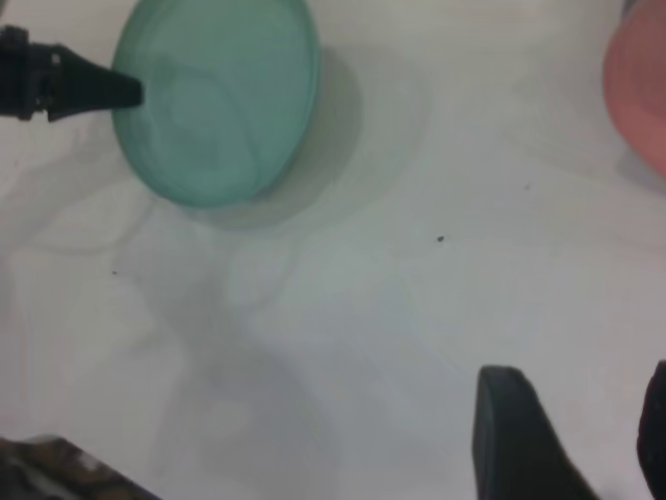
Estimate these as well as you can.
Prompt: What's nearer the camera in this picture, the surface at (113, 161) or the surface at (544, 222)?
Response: the surface at (544, 222)

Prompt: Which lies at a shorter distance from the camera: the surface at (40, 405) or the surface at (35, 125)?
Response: the surface at (40, 405)

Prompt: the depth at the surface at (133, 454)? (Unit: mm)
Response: around 486 mm

